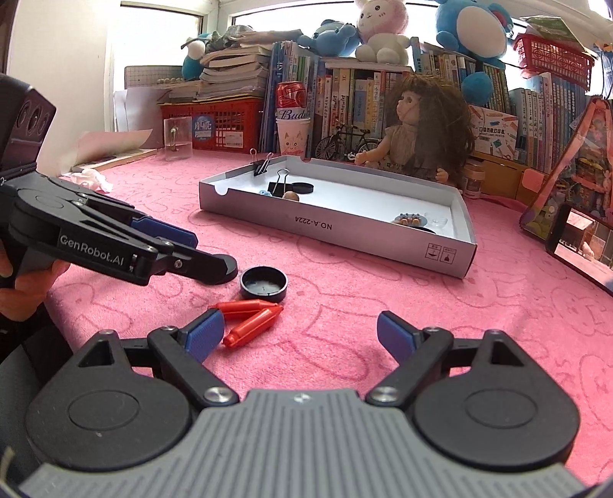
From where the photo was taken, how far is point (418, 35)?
54.6cm

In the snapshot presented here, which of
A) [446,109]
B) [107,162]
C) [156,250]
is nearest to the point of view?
[156,250]

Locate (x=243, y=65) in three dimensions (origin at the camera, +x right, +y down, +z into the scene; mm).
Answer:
(-148, -449, 607)

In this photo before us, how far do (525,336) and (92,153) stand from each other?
857mm

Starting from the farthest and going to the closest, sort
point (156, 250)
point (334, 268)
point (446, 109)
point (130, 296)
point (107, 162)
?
point (107, 162), point (446, 109), point (334, 268), point (130, 296), point (156, 250)

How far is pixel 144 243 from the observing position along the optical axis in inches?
5.36

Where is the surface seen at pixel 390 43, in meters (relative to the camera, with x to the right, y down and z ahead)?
(0.208, -0.479, 0.535)

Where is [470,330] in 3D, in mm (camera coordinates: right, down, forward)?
(119, 62, 172)

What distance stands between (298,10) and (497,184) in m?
0.801

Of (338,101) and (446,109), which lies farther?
(338,101)

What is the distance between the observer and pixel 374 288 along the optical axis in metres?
0.216

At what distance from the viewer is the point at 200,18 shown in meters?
0.775

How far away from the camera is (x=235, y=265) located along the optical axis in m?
0.217

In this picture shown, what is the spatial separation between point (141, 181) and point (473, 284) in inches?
20.57

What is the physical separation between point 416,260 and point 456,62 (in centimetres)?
54.8

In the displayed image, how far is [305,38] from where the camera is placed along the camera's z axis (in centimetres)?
59.0

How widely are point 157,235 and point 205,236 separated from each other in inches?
2.69

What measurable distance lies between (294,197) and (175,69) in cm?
79.5

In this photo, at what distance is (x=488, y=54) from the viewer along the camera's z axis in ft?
1.482

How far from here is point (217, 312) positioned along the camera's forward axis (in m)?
0.123

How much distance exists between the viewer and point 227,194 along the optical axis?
0.299m

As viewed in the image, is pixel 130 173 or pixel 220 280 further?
pixel 130 173

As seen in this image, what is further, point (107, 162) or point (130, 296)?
point (107, 162)
